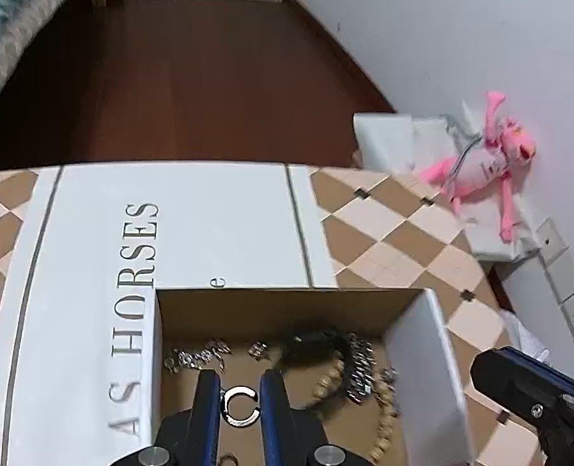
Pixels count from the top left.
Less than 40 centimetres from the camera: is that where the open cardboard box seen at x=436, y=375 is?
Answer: Yes
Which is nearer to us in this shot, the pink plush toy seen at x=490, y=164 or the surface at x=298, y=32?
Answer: The pink plush toy seen at x=490, y=164
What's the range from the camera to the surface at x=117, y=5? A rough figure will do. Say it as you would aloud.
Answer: One hundred seventy-five centimetres
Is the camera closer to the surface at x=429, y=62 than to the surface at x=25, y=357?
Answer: No
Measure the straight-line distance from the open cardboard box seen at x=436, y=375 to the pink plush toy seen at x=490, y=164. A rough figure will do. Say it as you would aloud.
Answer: Seventy-one centimetres
